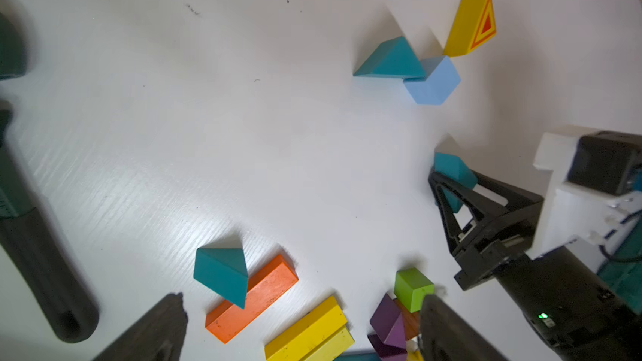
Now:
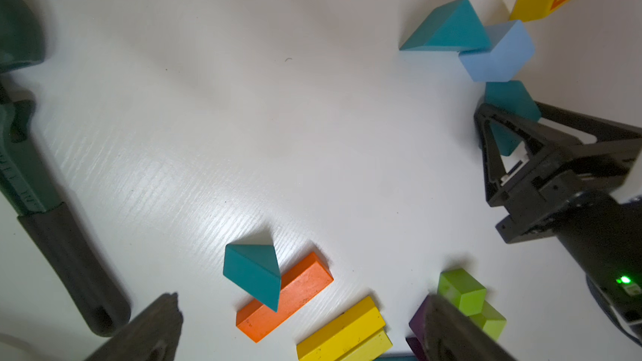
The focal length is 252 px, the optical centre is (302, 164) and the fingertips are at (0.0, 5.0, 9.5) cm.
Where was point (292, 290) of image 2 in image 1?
[259, 291]
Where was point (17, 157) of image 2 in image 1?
out of view
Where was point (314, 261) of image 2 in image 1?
[280, 263]
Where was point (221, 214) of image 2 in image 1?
[193, 220]
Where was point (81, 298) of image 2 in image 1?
[48, 304]
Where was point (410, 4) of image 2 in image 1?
[360, 37]
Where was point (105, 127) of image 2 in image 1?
[81, 137]
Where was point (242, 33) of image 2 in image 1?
[217, 56]
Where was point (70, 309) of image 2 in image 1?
[35, 316]
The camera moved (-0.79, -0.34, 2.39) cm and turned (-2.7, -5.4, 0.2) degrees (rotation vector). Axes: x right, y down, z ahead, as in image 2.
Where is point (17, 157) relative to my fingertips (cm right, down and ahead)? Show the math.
In image 1: out of view, so can't triangulate
Depth by eye ≈ 14.7 cm
Right of the camera = (x - centre x) × depth / focal length = (17 - 302) × 14.7 / 252 = -16.6 cm
Down from the camera = (y - centre y) × depth / focal length = (157 - 164) × 14.7 / 252 = -0.4 cm
From the fingertips = (right, down, depth) - fingertips = (-16.6, -0.4, 14.7) - (0.0, 5.0, 9.5) = (-16.6, -5.4, 5.2) cm
Between the fingers? no
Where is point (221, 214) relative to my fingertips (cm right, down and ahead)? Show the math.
In image 1: (193, 220)
Lens distortion: small
Without the rotation = (193, 220) rotated by (2.7, 5.4, -0.2) degrees = (221, 206)
Disparity in y = 206 - 214 = -8 px, too small to triangulate
Depth by eye ≈ 20.0 cm
Right of the camera ≈ -6.4 cm
Down from the camera ≈ 3.7 cm
From the fingertips = (right, down, depth) - fingertips = (-6.4, 3.7, 20.0) - (0.0, 5.0, 9.5) = (-6.4, -1.3, 10.5) cm
Between the fingers? no
